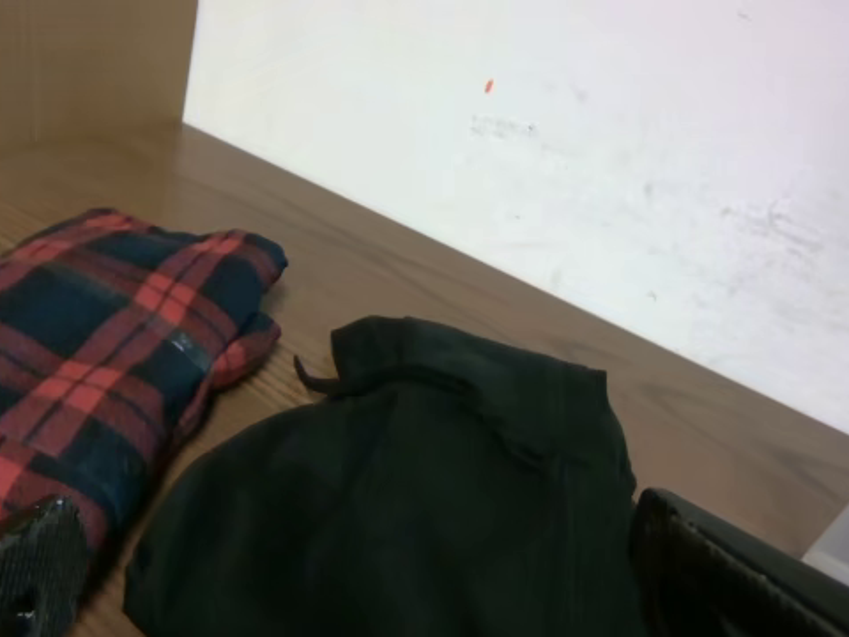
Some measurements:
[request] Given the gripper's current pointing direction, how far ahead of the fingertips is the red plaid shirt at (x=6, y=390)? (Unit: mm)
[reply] around 130 mm
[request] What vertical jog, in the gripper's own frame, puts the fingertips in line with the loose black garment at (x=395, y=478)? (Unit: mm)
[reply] down: 108 mm
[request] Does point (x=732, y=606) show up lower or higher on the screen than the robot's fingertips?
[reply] lower
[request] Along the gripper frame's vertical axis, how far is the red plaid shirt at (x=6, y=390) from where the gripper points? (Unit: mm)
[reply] down: 59 mm
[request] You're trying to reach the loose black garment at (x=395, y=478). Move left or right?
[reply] right
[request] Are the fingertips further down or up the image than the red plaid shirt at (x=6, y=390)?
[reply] down
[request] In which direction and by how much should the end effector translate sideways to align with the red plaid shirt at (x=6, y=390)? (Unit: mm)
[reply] left: 141 mm
